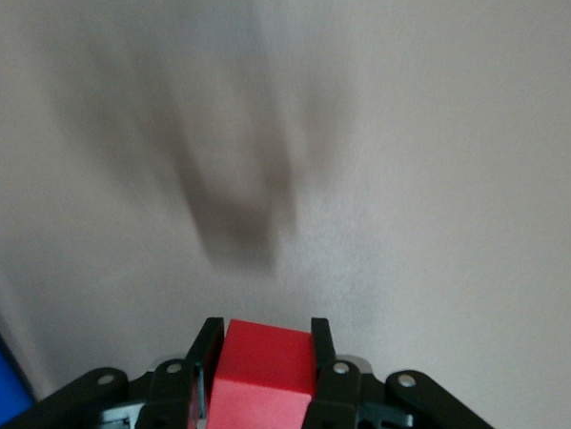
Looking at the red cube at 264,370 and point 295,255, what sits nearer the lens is the red cube at 264,370.
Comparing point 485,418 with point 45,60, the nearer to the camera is point 45,60.
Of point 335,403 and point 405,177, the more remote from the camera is point 405,177.
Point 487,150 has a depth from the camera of eighteen centimetres.
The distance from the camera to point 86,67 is seventeen centimetres.
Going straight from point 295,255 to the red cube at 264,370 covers nine centimetres.
